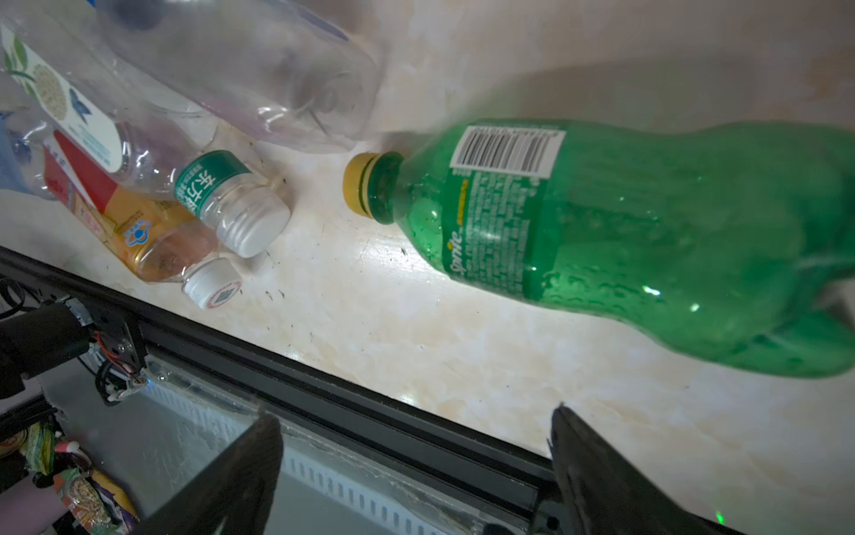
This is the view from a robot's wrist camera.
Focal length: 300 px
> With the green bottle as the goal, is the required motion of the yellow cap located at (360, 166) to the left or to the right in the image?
right
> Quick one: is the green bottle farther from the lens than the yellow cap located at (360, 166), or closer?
closer
